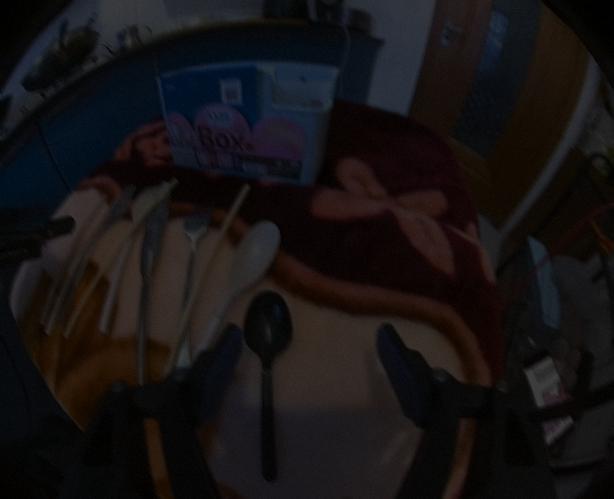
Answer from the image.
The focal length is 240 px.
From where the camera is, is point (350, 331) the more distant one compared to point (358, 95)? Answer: No.
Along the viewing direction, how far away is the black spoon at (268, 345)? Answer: 13 cm.
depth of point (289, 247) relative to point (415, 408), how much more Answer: 12 cm.
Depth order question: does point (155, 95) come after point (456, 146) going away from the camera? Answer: No.
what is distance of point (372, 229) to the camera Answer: 20 cm.
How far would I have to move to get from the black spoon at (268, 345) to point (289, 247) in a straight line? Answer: 8 cm.
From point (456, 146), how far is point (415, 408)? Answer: 147 cm.
